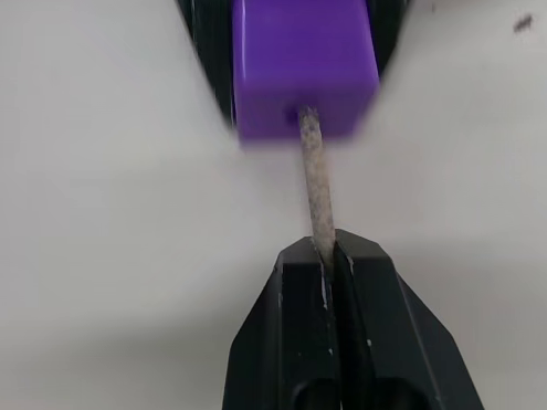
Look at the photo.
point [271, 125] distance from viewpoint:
98 millimetres
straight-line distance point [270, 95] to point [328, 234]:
31 millimetres
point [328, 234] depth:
91 millimetres
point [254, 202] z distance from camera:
104 millimetres
